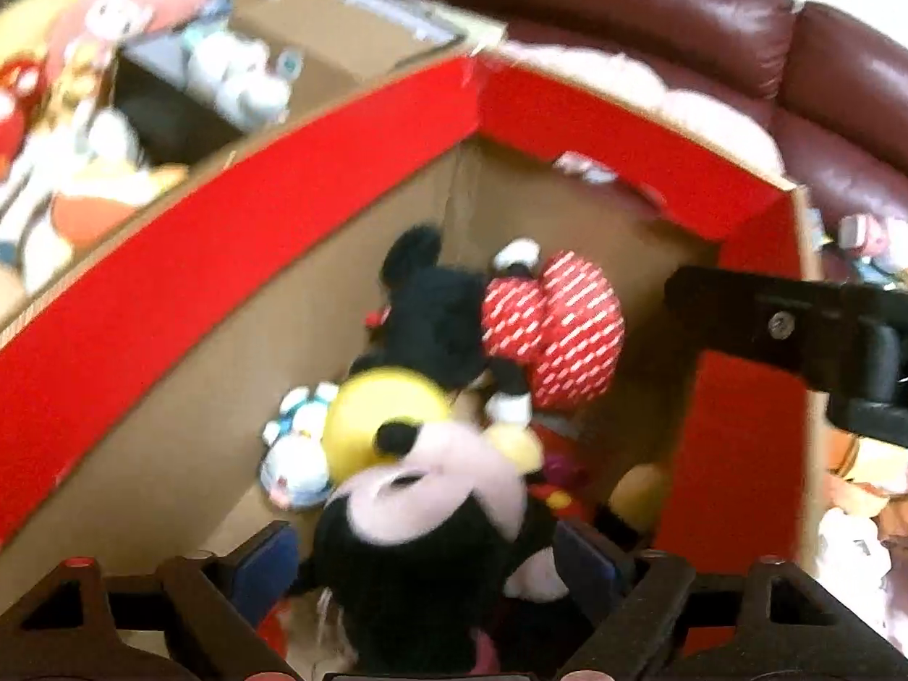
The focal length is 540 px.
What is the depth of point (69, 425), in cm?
19.1
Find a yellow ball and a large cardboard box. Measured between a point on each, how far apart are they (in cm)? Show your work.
Yellow ball: at (380, 395), depth ≈ 34.7 cm
Large cardboard box: at (103, 428), depth ≈ 20.9 cm
Offset in the image plane ≈ 11.5 cm
Depth offset = 34.7 − 20.9 = 13.8 cm
Straight-line distance = √(offset in the image plane² + depth offset²) = √(11.5² + 13.8²) = 18.0 cm
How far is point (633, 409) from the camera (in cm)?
42.9
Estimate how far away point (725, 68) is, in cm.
81.1
